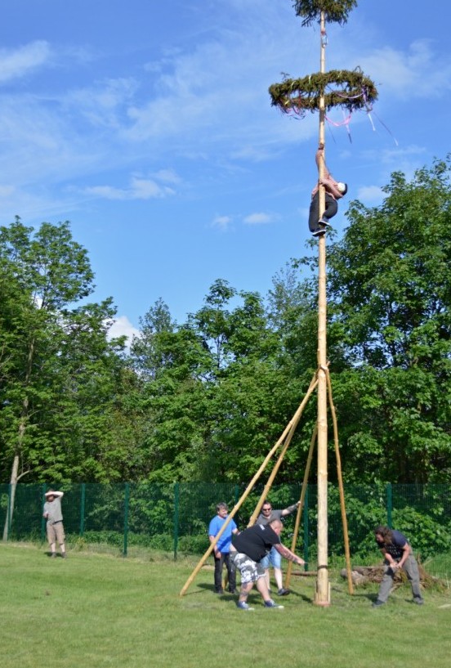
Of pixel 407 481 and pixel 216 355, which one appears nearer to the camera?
pixel 407 481

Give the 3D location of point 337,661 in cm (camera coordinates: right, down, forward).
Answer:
(132, 387, 910)

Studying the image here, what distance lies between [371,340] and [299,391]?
2.61 metres

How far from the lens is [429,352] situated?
740 inches

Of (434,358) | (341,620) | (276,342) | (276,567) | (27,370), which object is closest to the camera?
(341,620)

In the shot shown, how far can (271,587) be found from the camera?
1538 centimetres

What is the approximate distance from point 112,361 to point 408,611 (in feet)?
86.4

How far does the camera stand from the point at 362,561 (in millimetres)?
17587

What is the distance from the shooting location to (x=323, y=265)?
48.2 ft

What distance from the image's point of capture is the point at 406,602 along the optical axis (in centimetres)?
1363

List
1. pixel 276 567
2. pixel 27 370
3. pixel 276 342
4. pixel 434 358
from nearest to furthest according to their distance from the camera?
1. pixel 276 567
2. pixel 434 358
3. pixel 276 342
4. pixel 27 370

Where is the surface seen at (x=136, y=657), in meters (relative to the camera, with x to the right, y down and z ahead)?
(-1.07, 3.91, 9.35)

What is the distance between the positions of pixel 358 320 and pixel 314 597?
8.35 metres

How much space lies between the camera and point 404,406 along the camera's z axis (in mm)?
19928

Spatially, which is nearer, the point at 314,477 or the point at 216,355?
the point at 314,477

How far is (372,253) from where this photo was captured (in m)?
21.5

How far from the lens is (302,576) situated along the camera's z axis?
15360mm

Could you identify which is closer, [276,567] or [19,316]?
[276,567]

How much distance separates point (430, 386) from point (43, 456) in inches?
795

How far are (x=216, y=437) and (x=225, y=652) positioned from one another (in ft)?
53.2

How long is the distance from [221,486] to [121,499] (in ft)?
14.8

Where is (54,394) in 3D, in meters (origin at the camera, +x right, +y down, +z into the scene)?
(-7.74, 2.73, 34.67)

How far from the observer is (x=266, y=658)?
30.4 feet
